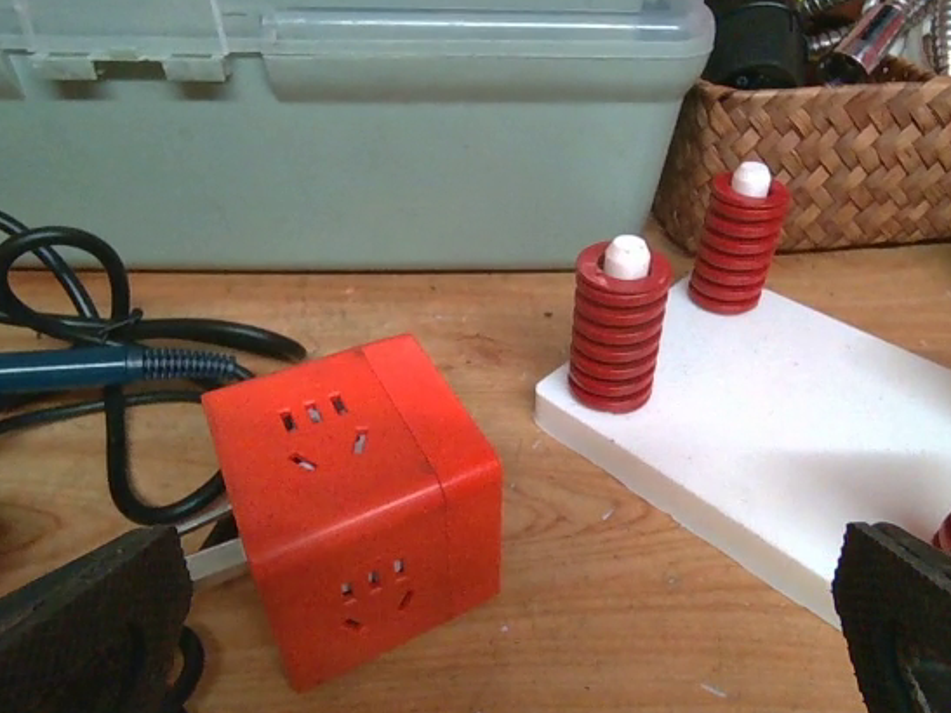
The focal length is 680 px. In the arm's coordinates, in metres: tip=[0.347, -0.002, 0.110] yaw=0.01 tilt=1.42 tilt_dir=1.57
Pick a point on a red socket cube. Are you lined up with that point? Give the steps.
Red socket cube: at (357, 529)
Spot straight below the gripper: below the image
Offset right in the image ≈ -0.033 m
Offset up in the image ≈ 0.035 m
Image right, in the arm's axes = (cos(yaw), sin(yaw)) = (cos(0.01), sin(0.01)) = (1.000, 0.010)
Image up, in the arm's axes = (-sin(yaw), cos(yaw)) = (-0.010, 1.000)
Move = offset right × image right + offset up × image up = -0.033 × (1.000, 0.010) + 0.035 × (-0.010, 1.000) = (-0.033, 0.035) m
Target = tip + move = (0.347, -0.002) + (-0.033, 0.035) = (0.314, 0.033) m
Length of the move = √((-0.033)² + 0.035²) = 0.048 m
Lined up (within 0.02 m)? 0.048 ≥ 0.02, so no
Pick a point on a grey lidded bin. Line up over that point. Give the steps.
Grey lidded bin: at (322, 87)
Spot straight below the gripper: below the image
Offset right in the image ≈ -0.071 m
Offset up in the image ≈ 0.196 m
Image right, in the arm's axes = (cos(yaw), sin(yaw)) = (cos(0.01), sin(0.01)) = (1.000, 0.010)
Image up, in the arm's axes = (-sin(yaw), cos(yaw)) = (-0.010, 1.000)
Move = offset right × image right + offset up × image up = -0.071 × (1.000, 0.010) + 0.196 × (-0.010, 1.000) = (-0.073, 0.195) m
Target = tip + move = (0.347, -0.002) + (-0.073, 0.195) = (0.274, 0.193) m
Length of the move = √((-0.073)² + 0.195²) = 0.208 m
Lined up already (within 0.02 m)? 0.208 ≥ 0.02, so no
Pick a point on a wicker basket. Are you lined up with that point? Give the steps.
Wicker basket: at (859, 155)
Spot straight below the gripper: below the image
Offset right in the image ≈ 0.160 m
Offset up in the image ≈ 0.239 m
Image right, in the arm's axes = (cos(yaw), sin(yaw)) = (cos(0.01), sin(0.01)) = (1.000, 0.010)
Image up, in the arm's axes = (-sin(yaw), cos(yaw)) = (-0.010, 1.000)
Move = offset right × image right + offset up × image up = 0.160 × (1.000, 0.010) + 0.239 × (-0.010, 1.000) = (0.158, 0.241) m
Target = tip + move = (0.347, -0.002) + (0.158, 0.241) = (0.505, 0.239) m
Length of the move = √(0.158² + 0.241²) = 0.288 m
Lined up (within 0.02 m)? 0.288 ≥ 0.02, so no
